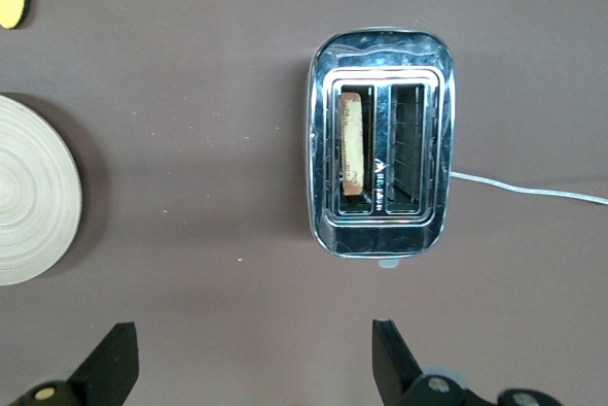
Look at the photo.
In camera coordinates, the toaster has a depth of 42.6 centimeters.
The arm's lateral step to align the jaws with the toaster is 11.9 centimeters right.
